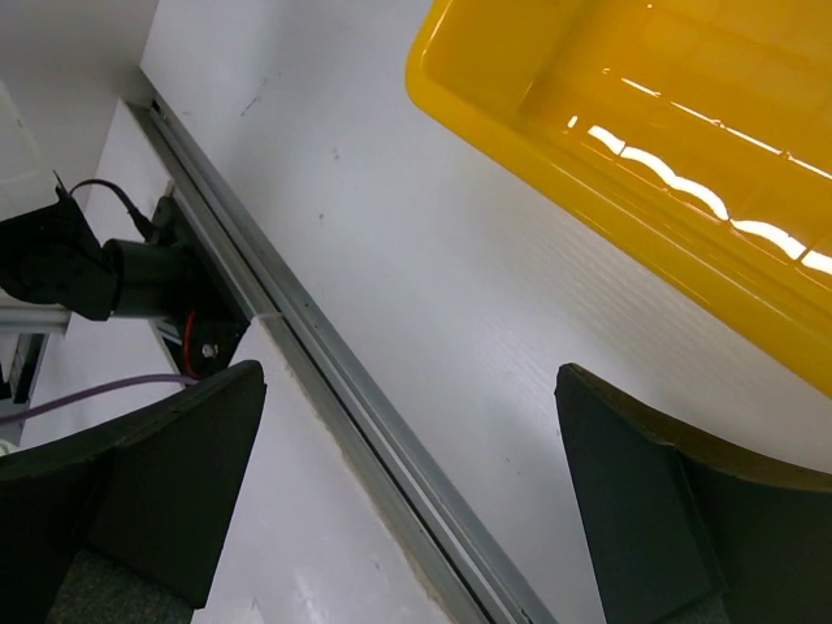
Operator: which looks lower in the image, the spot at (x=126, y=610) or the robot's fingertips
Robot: the spot at (x=126, y=610)
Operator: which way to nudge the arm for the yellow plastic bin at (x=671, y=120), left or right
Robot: right
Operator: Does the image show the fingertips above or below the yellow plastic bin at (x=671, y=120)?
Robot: below
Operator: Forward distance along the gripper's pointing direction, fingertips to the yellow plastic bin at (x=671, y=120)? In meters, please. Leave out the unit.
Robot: 0.098
